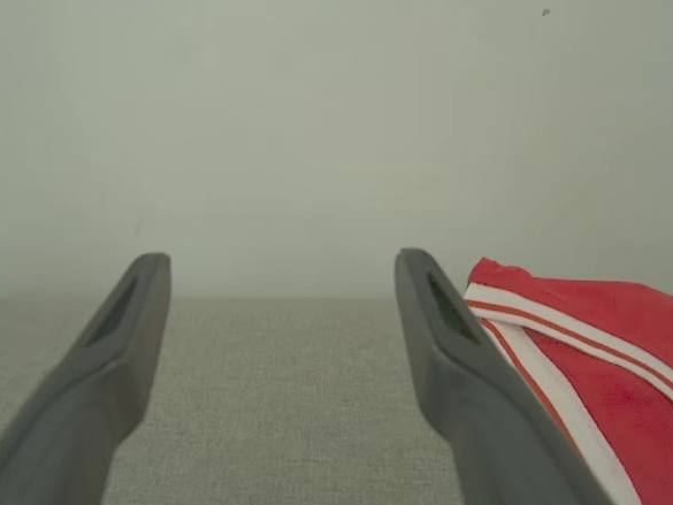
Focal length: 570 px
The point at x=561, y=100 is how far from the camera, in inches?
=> 20.6
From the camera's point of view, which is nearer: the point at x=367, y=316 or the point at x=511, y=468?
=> point at x=511, y=468
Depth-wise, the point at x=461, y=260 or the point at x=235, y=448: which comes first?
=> point at x=235, y=448
